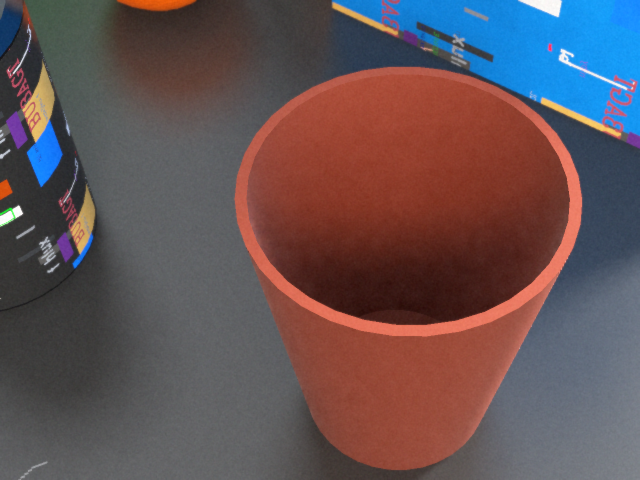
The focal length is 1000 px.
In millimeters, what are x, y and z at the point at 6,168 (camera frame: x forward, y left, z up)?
(308, 97, 22)

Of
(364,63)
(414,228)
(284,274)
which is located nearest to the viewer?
(284,274)

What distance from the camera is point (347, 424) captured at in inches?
11.48

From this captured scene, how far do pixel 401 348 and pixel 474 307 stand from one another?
0.323 feet

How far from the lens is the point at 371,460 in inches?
12.35

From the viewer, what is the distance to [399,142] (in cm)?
29.3

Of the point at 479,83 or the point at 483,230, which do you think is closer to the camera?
the point at 479,83

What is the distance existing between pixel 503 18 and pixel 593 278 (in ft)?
0.357

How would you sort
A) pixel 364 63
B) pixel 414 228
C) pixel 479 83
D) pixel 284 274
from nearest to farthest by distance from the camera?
pixel 479 83
pixel 284 274
pixel 414 228
pixel 364 63

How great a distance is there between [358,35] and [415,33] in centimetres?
2.7

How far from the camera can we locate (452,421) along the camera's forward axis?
0.285 m

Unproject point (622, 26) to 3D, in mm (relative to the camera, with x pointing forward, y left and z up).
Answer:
(357, -109, 77)

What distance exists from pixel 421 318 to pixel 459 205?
58 mm

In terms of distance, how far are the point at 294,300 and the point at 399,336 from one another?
0.026 meters

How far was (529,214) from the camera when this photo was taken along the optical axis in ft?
0.910

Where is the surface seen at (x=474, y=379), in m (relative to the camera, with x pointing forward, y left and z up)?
(0.260, -0.040, -0.036)

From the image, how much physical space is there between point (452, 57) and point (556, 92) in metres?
0.049

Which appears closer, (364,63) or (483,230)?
(483,230)

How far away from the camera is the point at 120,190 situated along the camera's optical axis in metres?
0.391

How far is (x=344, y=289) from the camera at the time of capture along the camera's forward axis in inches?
13.14

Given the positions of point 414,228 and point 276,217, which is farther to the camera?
point 414,228

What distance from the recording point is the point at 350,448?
31.2 centimetres

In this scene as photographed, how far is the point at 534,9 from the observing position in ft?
1.237
